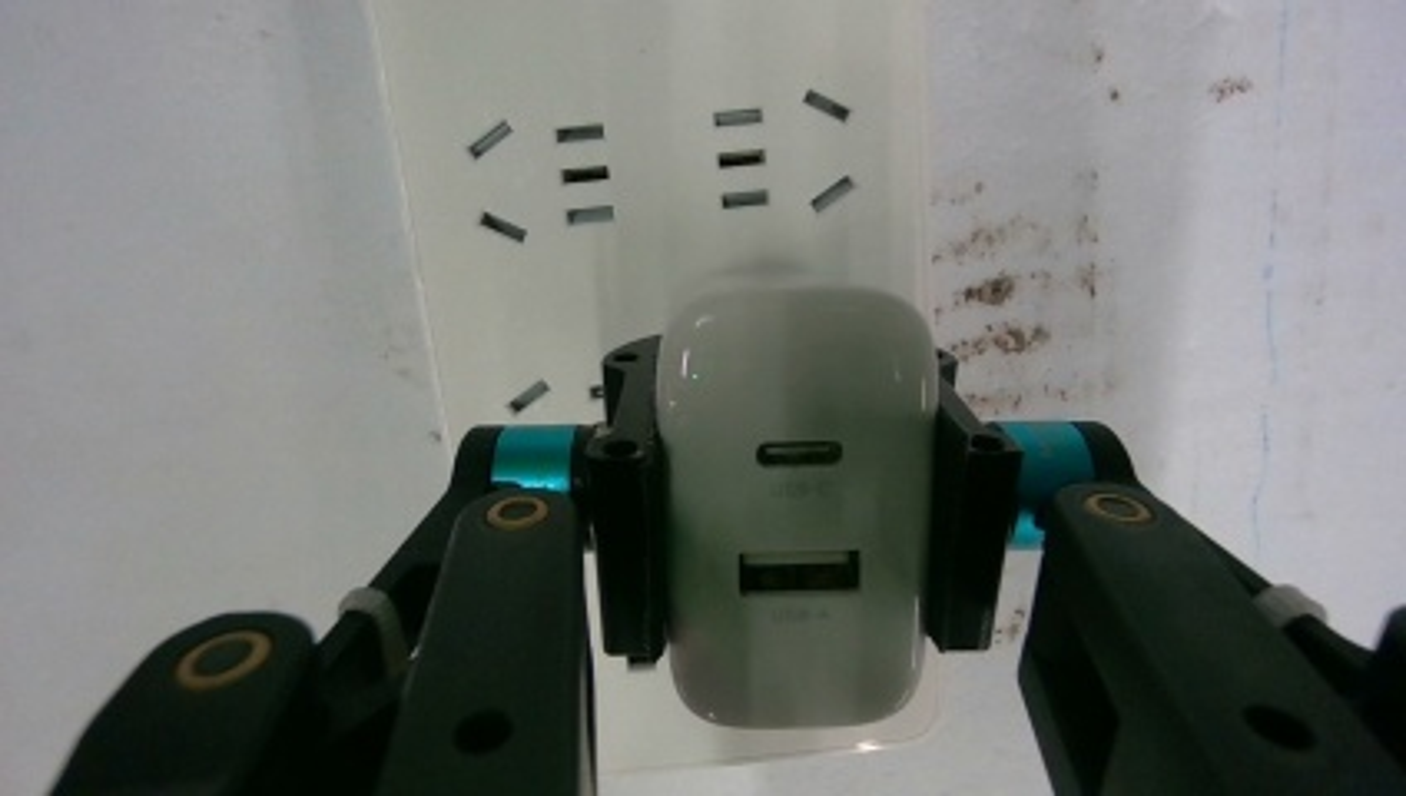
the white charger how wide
31 millimetres

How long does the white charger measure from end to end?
54 millimetres

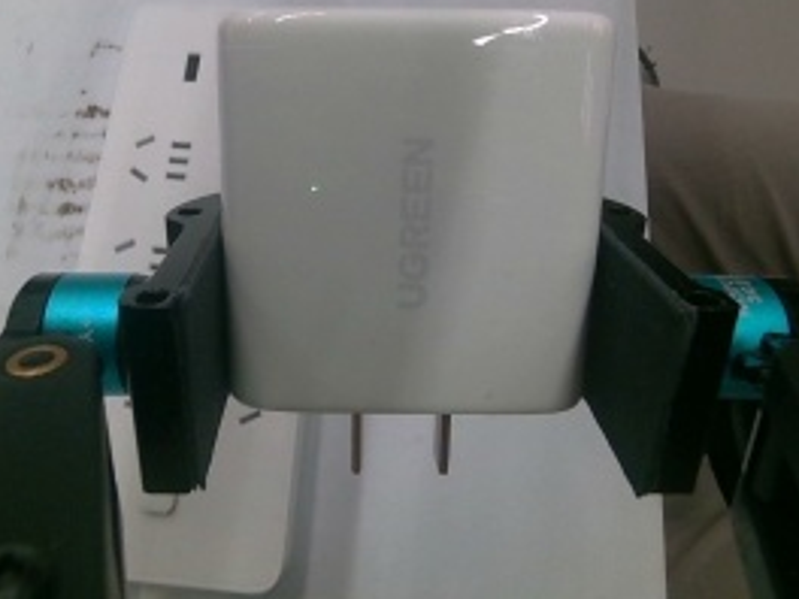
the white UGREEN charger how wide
50 millimetres

